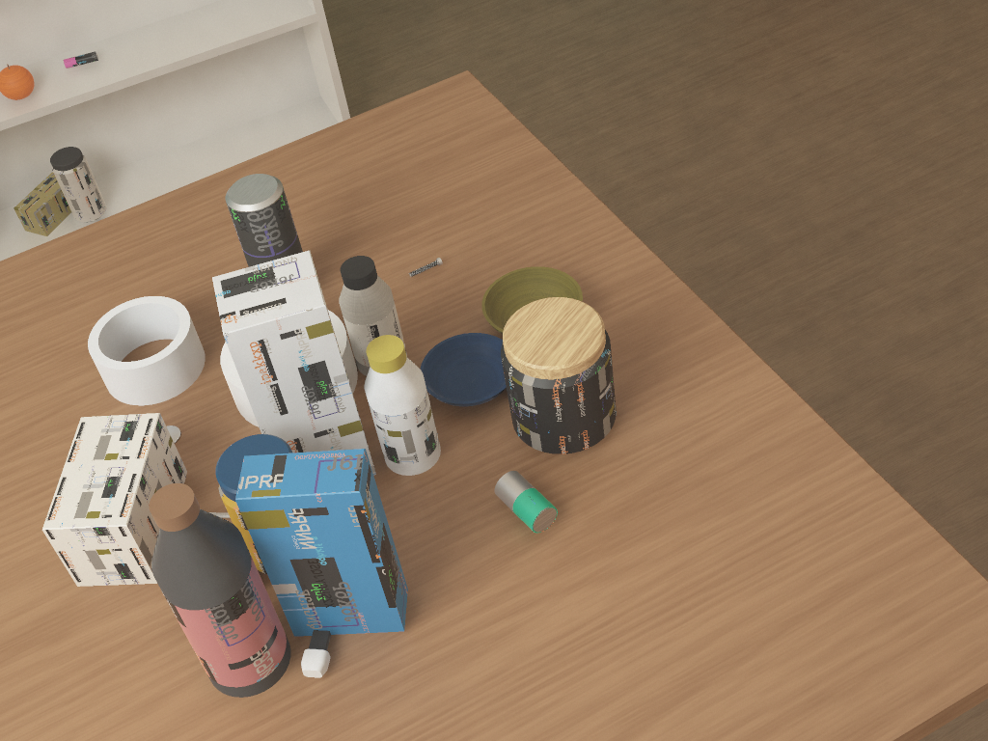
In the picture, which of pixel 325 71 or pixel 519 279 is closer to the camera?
pixel 519 279

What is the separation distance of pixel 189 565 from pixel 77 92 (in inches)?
74.96

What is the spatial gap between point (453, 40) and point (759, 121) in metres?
0.790

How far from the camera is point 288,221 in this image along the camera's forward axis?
3.915 feet

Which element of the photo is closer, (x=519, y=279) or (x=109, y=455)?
(x=109, y=455)

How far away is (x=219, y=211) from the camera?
1379 millimetres

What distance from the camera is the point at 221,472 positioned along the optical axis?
97.9 centimetres

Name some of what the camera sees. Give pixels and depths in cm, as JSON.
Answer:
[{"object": "plug", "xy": [316, 655], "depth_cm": 96.9}]

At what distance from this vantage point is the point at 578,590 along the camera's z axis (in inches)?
39.22

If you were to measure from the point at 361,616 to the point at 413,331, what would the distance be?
327 mm

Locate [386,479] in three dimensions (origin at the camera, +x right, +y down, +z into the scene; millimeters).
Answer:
(-91, 91, 1096)

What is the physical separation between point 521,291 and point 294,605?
39.4 centimetres

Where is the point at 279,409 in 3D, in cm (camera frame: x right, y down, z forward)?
(-16.8, 3.1, 101.7)

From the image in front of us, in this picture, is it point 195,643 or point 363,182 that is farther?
point 363,182

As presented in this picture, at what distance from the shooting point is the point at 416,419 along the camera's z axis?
3.450 feet

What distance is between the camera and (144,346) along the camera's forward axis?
1248 millimetres

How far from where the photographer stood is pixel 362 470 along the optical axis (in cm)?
88.0

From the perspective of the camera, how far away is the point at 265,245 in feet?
3.901
